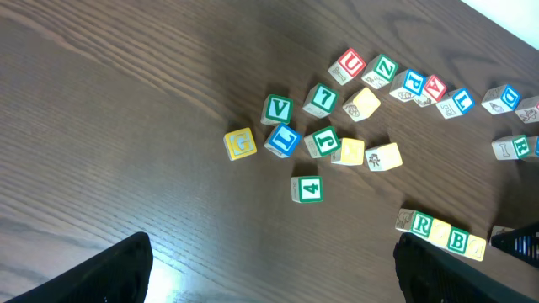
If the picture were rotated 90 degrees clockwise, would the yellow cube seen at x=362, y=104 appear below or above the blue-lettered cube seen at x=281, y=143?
below
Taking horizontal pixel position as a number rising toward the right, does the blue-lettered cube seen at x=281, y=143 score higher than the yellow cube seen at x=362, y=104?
no
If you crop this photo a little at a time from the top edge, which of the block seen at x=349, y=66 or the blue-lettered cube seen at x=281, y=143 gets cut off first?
the block
